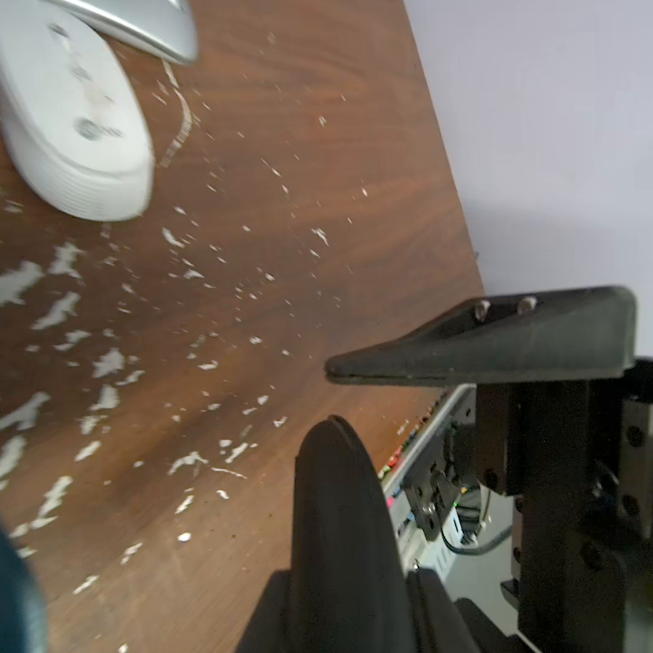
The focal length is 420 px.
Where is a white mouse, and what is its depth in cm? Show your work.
Location: (65, 104)
Endpoints: (0, 125), (129, 83)
Span in the image = sqrt((129 - 0)^2 + (125 - 83)^2) = 136 px
Physical span ≈ 6.1 cm
Depth = focal length * physical span / span in the image = 420 * 6.1 / 136 = 18.8 cm
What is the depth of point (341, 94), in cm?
39.8
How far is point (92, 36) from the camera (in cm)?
20.4
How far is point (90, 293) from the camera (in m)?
0.205
